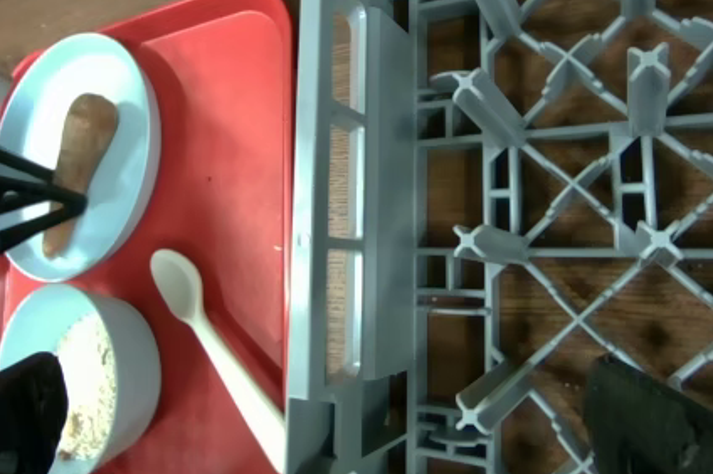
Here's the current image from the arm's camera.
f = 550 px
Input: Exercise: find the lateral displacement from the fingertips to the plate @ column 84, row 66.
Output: Left: 18.7cm.
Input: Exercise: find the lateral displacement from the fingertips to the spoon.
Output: Left: 9.0cm.
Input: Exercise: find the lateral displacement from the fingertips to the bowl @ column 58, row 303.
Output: Left: 17.1cm.
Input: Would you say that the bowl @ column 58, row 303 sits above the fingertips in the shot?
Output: Yes.
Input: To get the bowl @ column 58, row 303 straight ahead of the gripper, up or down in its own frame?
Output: Down.
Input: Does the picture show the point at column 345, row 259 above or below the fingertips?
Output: Above.
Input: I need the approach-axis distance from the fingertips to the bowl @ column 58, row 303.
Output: 21.0cm.
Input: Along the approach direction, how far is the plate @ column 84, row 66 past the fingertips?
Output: 34.5cm.
